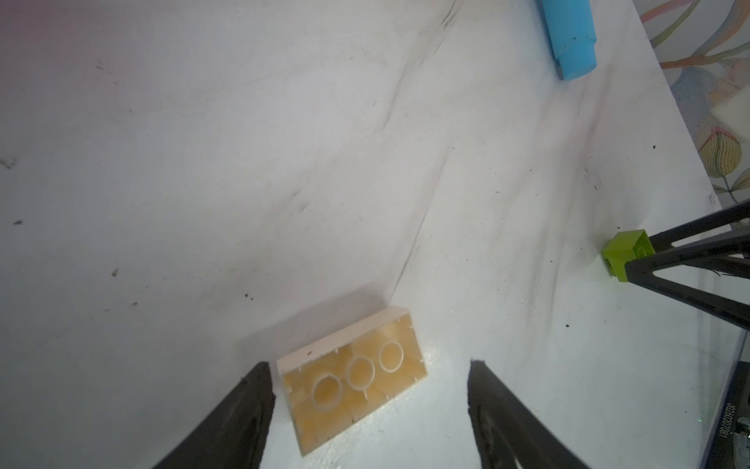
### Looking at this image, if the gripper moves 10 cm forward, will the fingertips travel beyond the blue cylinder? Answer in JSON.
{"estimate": false}

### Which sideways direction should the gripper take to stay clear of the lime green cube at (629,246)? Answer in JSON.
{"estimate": "left"}

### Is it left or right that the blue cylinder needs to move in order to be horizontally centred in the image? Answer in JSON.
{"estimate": "left"}

